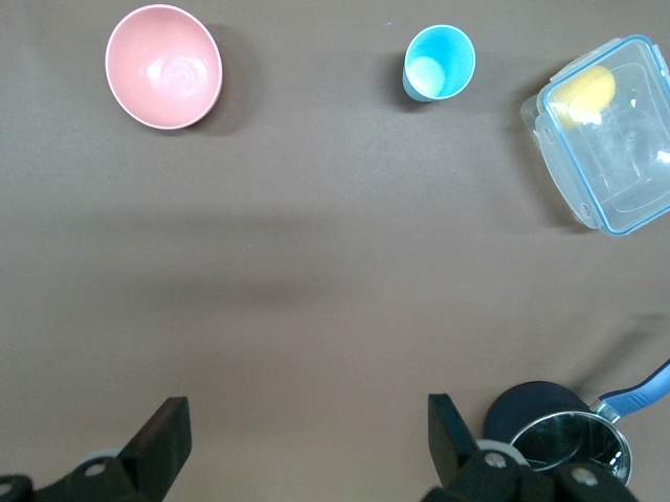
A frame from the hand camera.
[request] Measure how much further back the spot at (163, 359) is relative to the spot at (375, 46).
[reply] 8.2 cm
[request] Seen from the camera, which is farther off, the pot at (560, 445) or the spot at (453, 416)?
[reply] The pot at (560, 445)
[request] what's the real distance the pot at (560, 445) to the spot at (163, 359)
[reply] 59.3 cm
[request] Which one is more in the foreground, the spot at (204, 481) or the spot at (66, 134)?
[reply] The spot at (66, 134)
